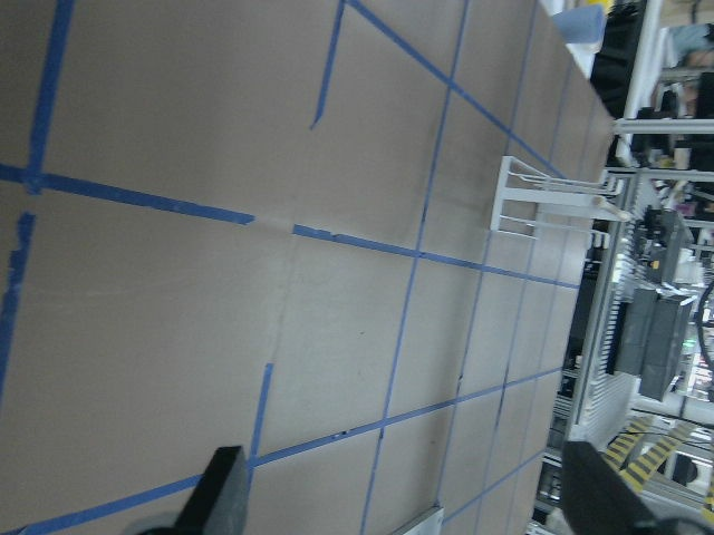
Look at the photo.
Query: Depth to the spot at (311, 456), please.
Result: about 604 mm
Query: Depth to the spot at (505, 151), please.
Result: about 915 mm
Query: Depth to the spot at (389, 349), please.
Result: about 709 mm
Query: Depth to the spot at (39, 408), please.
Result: about 348 mm
